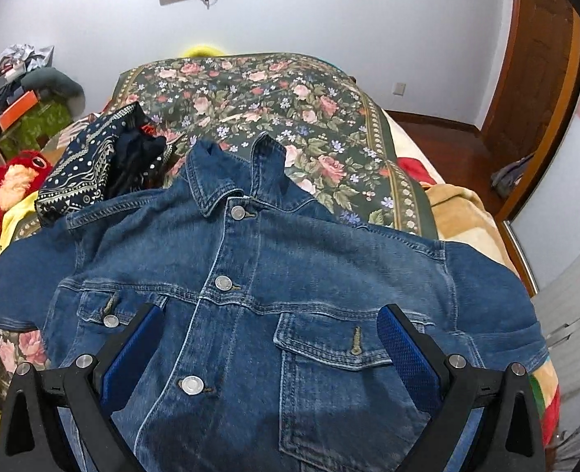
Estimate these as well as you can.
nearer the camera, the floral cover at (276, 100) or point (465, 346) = point (465, 346)
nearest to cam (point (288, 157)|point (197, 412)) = point (197, 412)
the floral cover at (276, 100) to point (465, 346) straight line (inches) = 21.5
